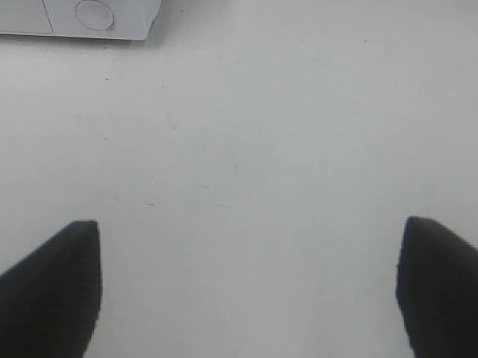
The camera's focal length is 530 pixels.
Operator: To centre the round button at column 95, row 14 in a zoomed-in view, which direction should the image itself be dragged, left or right?
Robot: right
Operator: In a horizontally flipped, selfie-style version of this photo, is the round button at column 95, row 14 on the left or right?
Robot: right
